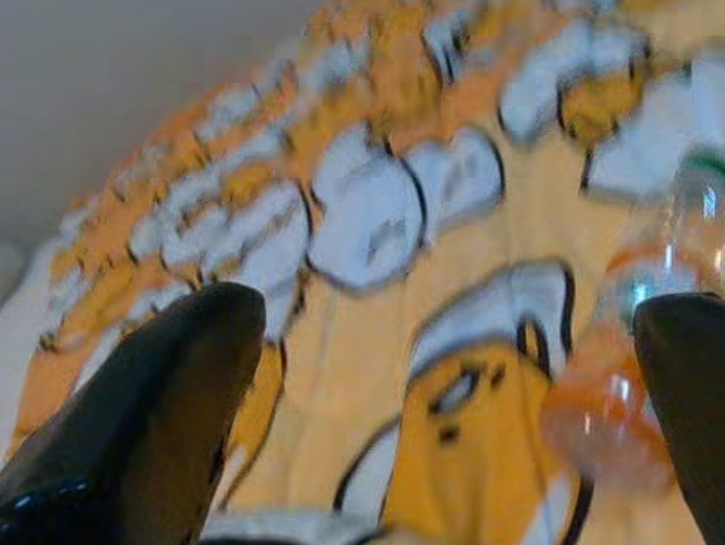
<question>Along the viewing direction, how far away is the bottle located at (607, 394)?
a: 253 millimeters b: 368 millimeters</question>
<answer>a</answer>
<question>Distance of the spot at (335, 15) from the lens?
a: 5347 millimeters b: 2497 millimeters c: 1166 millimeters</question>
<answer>c</answer>
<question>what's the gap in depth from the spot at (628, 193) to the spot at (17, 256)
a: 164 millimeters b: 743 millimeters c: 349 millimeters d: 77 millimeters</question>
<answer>b</answer>
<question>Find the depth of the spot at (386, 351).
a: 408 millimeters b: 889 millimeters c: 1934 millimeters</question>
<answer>a</answer>
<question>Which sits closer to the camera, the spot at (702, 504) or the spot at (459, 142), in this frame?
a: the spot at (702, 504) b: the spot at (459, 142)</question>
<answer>a</answer>
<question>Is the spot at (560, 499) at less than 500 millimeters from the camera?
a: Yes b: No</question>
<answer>a</answer>
